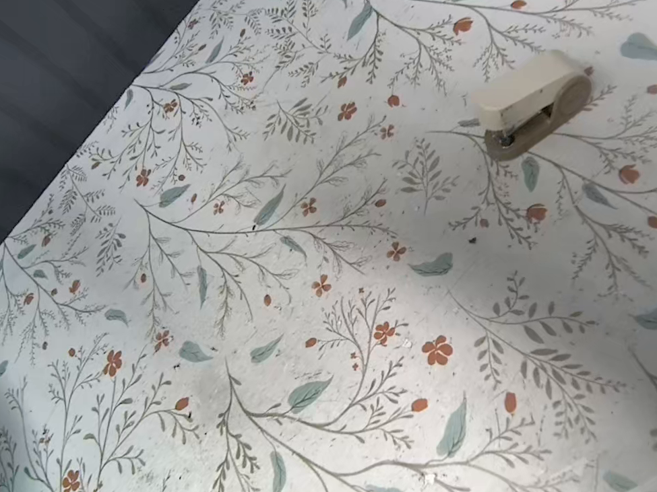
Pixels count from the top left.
Tell me which of the small beige stapler at (534, 100) and point (415, 42) is more distant from the lens. point (415, 42)
Report the depth value at point (557, 54). Give it in mm. about 246 millimetres
Which one is closer up, point (172, 453) or point (141, 44)? point (172, 453)
Point (402, 304) vs point (76, 286): is the first one nearer the camera? yes
what is distance of point (429, 214) to the camera
Give it in mm. about 283 millimetres
The small beige stapler at (534, 100) to point (76, 286), how far? Give it in mm. about 395 millimetres
